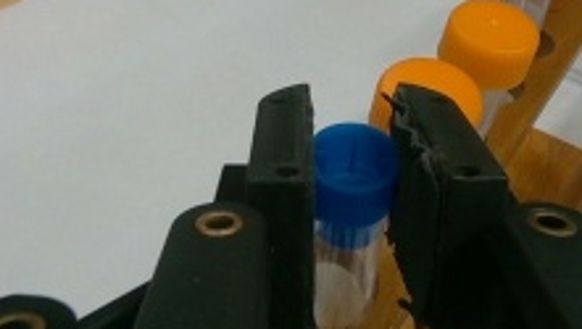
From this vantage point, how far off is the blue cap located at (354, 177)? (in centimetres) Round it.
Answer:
Maybe 9 centimeters.
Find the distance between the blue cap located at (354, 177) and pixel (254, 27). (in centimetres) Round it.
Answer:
Approximately 27 centimeters.
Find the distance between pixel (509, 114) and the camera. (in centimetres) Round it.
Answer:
It's about 17 centimeters away.
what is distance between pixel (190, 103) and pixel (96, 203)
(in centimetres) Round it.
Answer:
About 7 centimeters apart.
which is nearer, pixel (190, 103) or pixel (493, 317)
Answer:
It looks like pixel (493, 317) is nearer.
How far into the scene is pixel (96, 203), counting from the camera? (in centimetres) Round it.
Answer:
It's roughly 25 centimeters from the lens.
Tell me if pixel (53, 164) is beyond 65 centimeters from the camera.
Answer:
No
